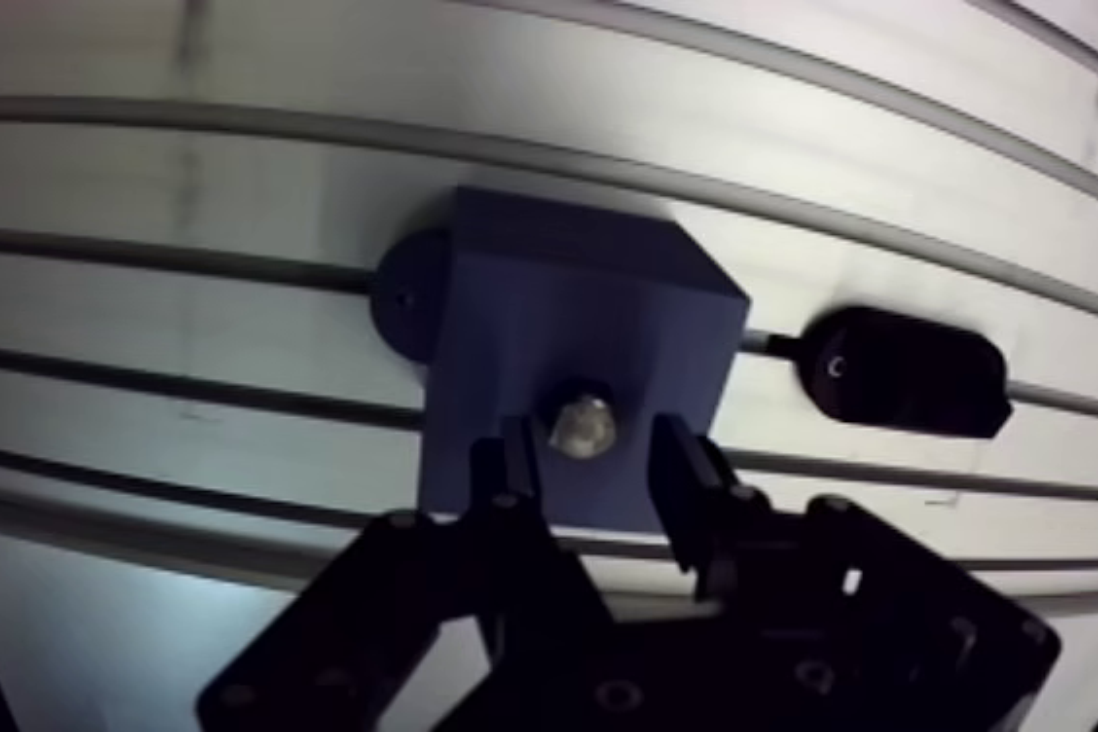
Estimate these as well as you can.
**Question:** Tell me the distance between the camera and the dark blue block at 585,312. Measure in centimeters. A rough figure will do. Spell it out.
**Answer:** Eighteen centimetres

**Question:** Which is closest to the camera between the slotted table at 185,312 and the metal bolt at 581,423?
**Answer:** The metal bolt

